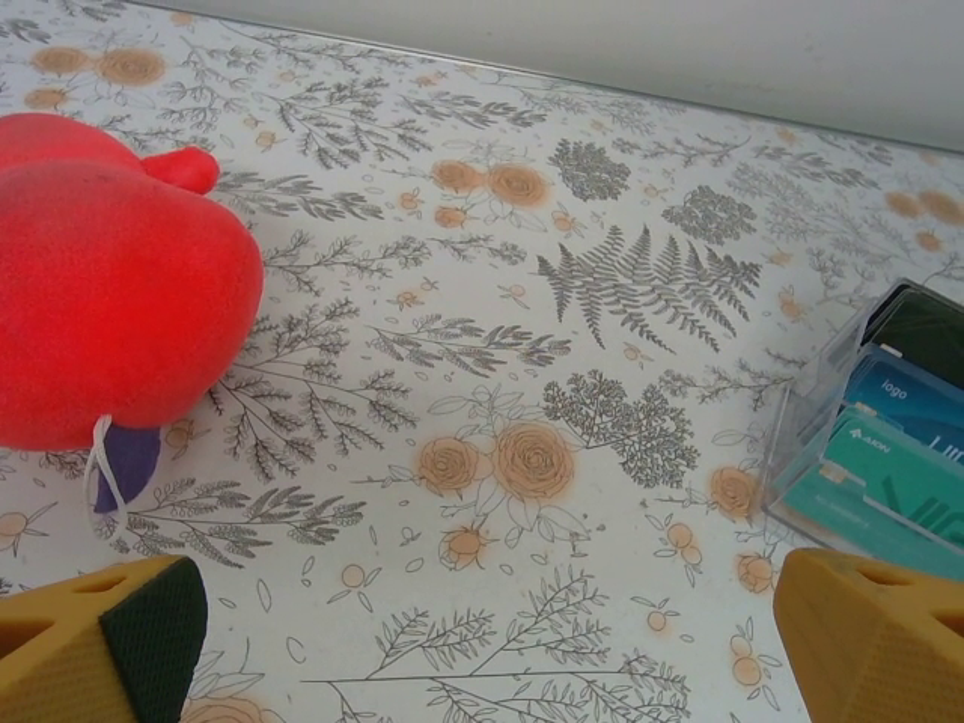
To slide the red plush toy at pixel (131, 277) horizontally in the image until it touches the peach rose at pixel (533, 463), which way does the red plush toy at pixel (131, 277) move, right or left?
right

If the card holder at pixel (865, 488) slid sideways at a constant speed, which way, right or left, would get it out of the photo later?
left

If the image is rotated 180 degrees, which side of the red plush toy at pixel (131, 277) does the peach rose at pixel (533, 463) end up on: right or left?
left

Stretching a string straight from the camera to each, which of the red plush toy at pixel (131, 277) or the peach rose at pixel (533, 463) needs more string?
the peach rose

